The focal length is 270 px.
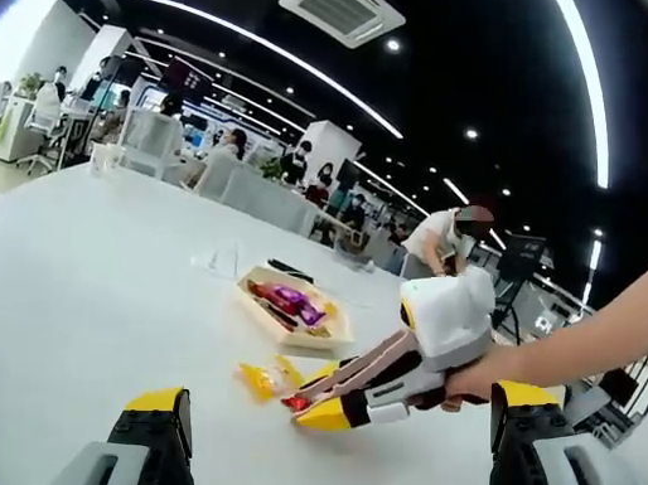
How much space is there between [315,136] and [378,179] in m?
1.64

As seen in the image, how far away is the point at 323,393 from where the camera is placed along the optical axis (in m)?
0.24

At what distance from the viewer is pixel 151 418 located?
0.06 m

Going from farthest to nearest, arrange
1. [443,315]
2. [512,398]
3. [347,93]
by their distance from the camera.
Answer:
[347,93] → [443,315] → [512,398]

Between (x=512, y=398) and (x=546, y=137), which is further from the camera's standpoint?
(x=546, y=137)

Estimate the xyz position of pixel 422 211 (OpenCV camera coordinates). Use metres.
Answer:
(2.011, -0.669, 5.185)

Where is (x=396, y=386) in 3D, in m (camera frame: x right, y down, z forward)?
(0.060, 0.120, 0.195)

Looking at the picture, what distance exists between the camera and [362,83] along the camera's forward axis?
11.442 feet

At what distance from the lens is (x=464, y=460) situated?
0.763ft

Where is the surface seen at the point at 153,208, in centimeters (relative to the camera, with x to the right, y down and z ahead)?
(-43.0, -9.4, 57.1)

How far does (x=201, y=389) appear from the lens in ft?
0.66

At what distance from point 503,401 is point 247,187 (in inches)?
44.81

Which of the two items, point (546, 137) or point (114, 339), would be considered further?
point (546, 137)

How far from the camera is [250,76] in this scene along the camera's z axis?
15.064ft

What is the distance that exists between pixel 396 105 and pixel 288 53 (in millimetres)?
1786

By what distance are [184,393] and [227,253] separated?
1.606 feet

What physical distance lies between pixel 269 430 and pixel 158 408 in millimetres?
169

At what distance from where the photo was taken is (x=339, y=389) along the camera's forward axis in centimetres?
21.3

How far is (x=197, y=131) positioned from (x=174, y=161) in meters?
4.40

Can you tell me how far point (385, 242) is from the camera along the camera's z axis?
4995mm

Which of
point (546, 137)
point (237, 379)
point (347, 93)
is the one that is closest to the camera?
point (237, 379)

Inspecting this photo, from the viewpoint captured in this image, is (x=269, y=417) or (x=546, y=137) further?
(x=546, y=137)

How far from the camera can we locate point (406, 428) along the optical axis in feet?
0.90
